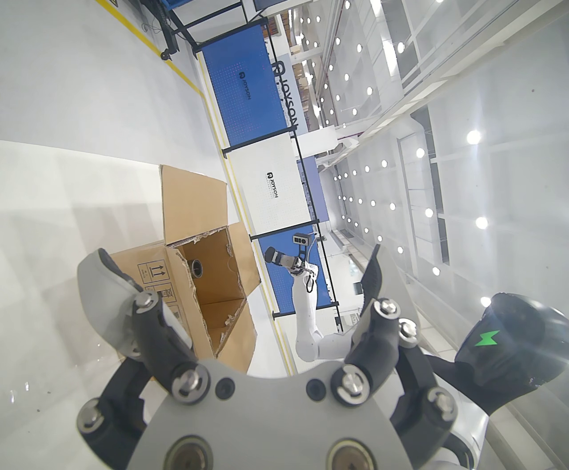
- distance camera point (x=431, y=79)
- 149.9 in
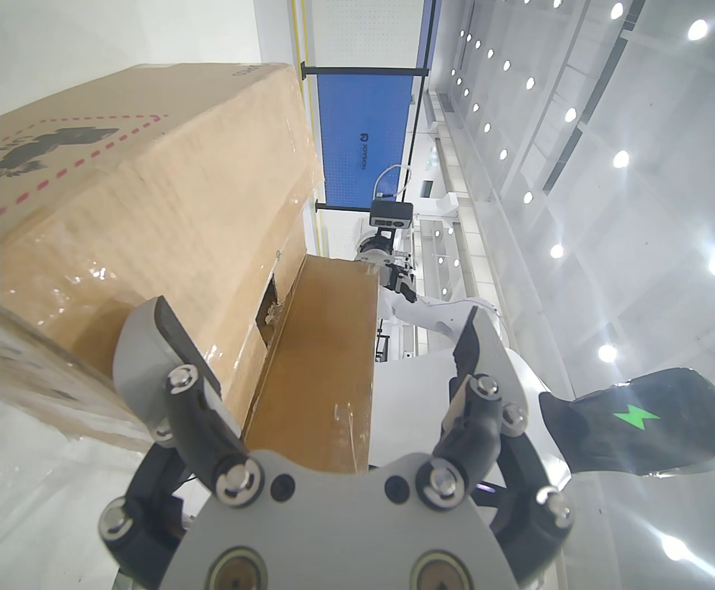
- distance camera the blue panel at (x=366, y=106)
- 100.5 in
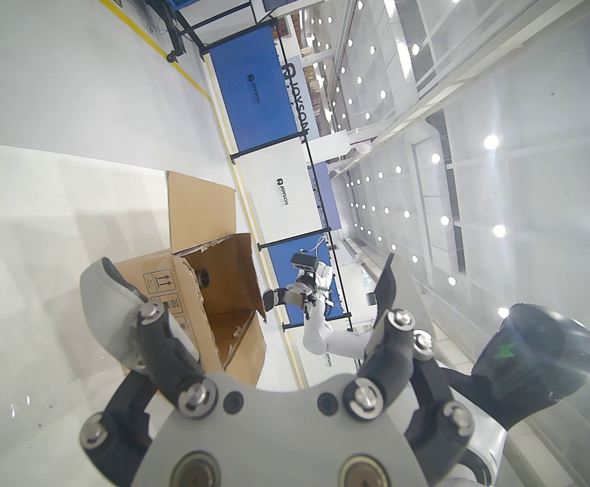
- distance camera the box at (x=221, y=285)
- 25.0 in
